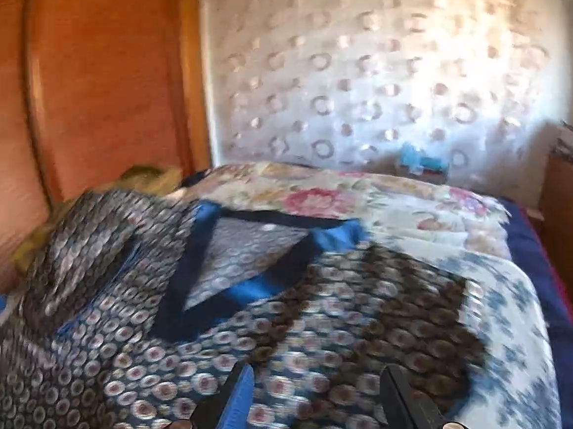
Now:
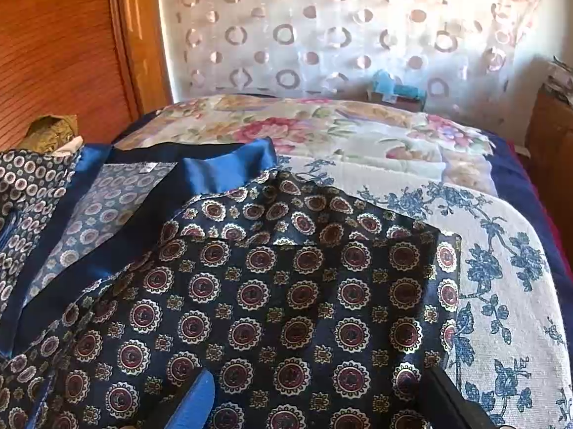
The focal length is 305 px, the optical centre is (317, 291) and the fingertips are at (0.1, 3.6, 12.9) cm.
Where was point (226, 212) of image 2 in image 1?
[345, 265]
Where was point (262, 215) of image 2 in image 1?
[368, 268]
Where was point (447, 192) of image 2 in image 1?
[473, 257]
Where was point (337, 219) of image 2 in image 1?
[413, 273]
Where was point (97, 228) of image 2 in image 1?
[240, 265]
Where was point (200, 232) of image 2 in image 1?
[336, 276]
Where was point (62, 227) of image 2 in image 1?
[199, 260]
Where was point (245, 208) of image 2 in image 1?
[356, 263]
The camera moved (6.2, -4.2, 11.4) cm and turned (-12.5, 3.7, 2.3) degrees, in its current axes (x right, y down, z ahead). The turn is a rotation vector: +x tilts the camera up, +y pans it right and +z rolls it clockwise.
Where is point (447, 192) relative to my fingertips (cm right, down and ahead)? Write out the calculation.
In image 1: (473, 257)
Lens distortion: too large to triangulate
Depth by eye ≈ 20.1 cm
Right of the camera ≈ 9.6 cm
Down from the camera ≈ -7.3 cm
From the fingertips = (right, down, depth) - fingertips = (9.6, -7.3, 20.1) - (0.1, 3.6, 12.9) = (9.5, -10.9, 7.2) cm
Would the fingertips close on that exact spot? no
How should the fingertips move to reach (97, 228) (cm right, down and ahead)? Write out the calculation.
In image 1: (240, 265)
Lens distortion: too large to triangulate
Depth by eye ≈ 17.9 cm
Right of the camera ≈ -16.3 cm
Down from the camera ≈ -4.7 cm
From the fingertips = (right, down, depth) - fingertips = (-16.3, -4.7, 17.9) - (0.1, 3.6, 12.9) = (-16.4, -8.3, 5.0) cm
Would the fingertips close on that exact spot? no
